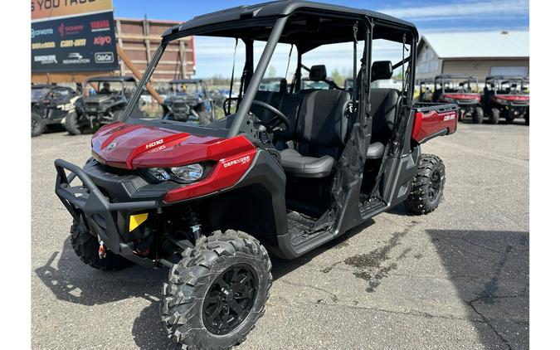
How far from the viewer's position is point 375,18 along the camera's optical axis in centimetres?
325

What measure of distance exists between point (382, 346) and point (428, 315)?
1.71 ft

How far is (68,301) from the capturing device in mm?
2943

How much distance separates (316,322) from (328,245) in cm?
128

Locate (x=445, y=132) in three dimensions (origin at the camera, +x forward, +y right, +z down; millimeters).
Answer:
(4789, 2080, -536)

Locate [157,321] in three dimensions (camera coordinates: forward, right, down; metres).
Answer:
(2.69, -0.87, 1.03)

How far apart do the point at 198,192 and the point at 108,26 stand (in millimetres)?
15227

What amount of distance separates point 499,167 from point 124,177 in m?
7.29

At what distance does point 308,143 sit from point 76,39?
15.3m

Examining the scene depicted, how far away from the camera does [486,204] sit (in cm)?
517

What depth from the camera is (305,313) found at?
2.76 meters

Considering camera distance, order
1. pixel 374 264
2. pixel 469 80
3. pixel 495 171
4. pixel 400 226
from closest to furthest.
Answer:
pixel 374 264 → pixel 400 226 → pixel 495 171 → pixel 469 80

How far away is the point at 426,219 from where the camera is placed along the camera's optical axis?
4641 millimetres

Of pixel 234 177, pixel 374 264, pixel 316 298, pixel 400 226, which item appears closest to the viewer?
pixel 234 177

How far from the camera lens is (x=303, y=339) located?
8.18ft

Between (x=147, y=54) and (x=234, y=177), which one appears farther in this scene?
(x=147, y=54)

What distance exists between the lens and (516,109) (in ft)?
50.1

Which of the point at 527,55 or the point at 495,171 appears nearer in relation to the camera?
the point at 495,171

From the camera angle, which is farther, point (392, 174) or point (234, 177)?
point (392, 174)

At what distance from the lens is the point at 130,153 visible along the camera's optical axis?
7.39 feet

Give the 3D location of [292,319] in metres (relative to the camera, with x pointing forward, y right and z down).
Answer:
(2.70, 0.09, 1.02)

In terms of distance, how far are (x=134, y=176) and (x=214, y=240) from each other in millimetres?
609

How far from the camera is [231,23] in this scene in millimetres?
2697
